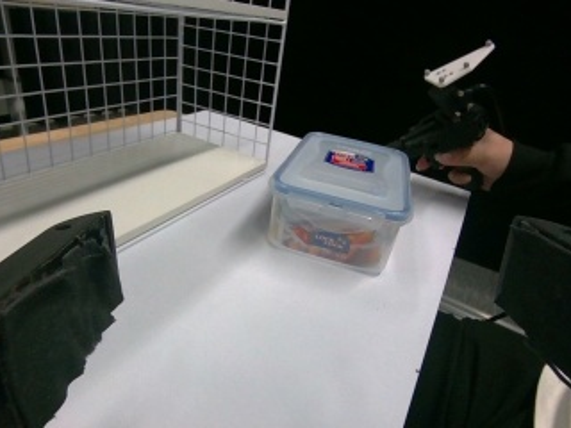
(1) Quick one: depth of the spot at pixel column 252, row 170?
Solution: 19.5 in
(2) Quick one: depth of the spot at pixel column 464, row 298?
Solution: 50.7 in
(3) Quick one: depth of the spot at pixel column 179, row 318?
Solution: 10.5 in
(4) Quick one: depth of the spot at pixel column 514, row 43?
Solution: 37.9 in
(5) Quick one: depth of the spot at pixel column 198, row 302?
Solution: 11.2 in
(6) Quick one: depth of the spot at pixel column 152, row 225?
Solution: 13.9 in
